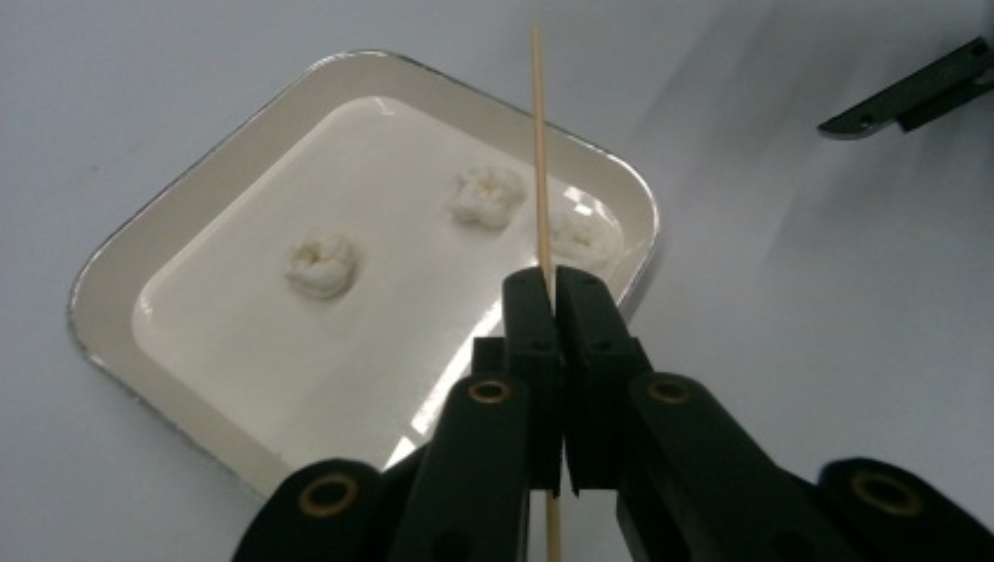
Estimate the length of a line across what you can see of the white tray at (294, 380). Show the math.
Physical span ≈ 15.0 cm
Opposite edges: (190, 434), (467, 86)
Span in the image = sqrt((467 - 190)^2 + (434 - 86)^2) = 445 px
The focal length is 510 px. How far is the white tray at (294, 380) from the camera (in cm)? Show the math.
Depth = focal length * physical span / span in the image = 510 * 15.0 / 445 = 17.2 cm
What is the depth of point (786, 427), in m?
0.15
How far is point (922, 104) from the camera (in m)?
0.14
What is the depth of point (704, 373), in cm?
16.2
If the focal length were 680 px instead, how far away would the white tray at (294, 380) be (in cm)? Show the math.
Depth = focal length * physical span / span in the image = 680 * 15.0 / 445 = 22.9 cm
